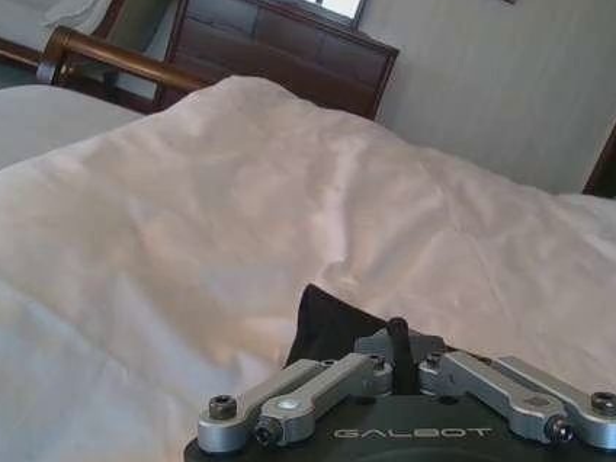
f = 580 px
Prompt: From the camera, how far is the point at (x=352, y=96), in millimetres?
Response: 3080mm

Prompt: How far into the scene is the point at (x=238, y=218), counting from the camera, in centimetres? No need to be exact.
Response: 58cm

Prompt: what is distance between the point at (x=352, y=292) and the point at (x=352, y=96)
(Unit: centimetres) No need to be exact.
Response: 271cm

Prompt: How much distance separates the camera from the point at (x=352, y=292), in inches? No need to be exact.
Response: 19in

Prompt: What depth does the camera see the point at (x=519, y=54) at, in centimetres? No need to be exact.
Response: 344cm

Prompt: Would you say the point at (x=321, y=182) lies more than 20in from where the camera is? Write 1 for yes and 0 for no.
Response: 1

